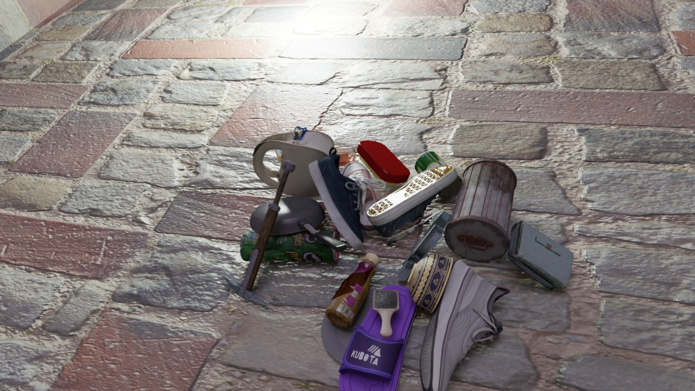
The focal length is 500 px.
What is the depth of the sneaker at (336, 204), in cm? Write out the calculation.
Opposite edges: (322, 158), (362, 247)
Real span across the line of sight ≈ 22.1 cm
Span in the image = √((362 − 322)² + (247 − 158)²) = 98 px
Distance = focal length × real span ÷ span in the image = 500 × 22.1 ÷ 98 = 112.8 cm
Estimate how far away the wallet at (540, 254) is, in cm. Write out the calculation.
Opposite edges: (510, 238), (570, 276)
Real span across the line of sight ≈ 14.1 cm
Span in the image = √((570 − 510)² + (276 − 238)²) = 71 px
Distance = focal length × real span ÷ span in the image = 500 × 14.1 ÷ 71 = 99.3 cm
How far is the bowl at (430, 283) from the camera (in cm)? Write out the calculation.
Opposite edges: (439, 254), (418, 306)
Real span across the line of sight ≈ 10.7 cm
Span in the image = √((439 − 418)² + (306 − 254)²) = 56 px
Distance = focal length × real span ÷ span in the image = 500 × 10.7 ÷ 56 = 95.5 cm
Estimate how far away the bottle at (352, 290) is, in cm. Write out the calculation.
Opposite edges: (374, 253), (334, 325)
Real span across the line of sight ≈ 16.7 cm
Span in the image = √((374 − 334)² + (325 − 253)²) = 82 px
Distance = focal length × real span ÷ span in the image = 500 × 16.7 ÷ 82 = 101.8 cm
